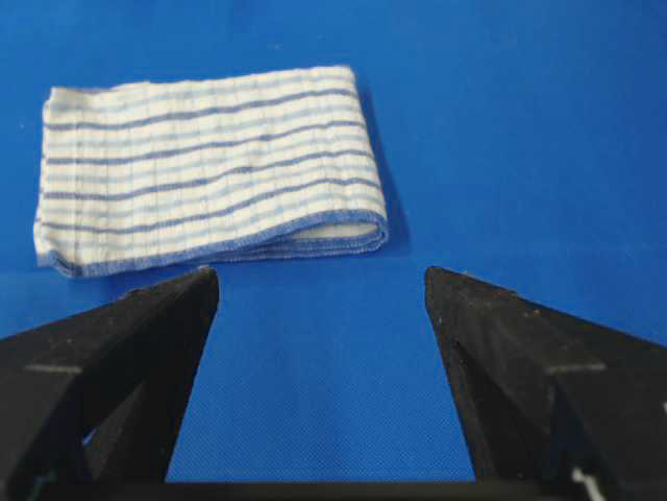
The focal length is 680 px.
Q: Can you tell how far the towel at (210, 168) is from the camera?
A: Looks like 38.1 cm.
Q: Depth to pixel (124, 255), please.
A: I'd say 33.9 cm.
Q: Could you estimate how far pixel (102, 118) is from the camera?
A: 40.1 cm from the camera.
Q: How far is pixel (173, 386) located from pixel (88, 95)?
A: About 32.0 cm apart.
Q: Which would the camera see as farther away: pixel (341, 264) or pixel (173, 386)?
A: Farther: pixel (341, 264)
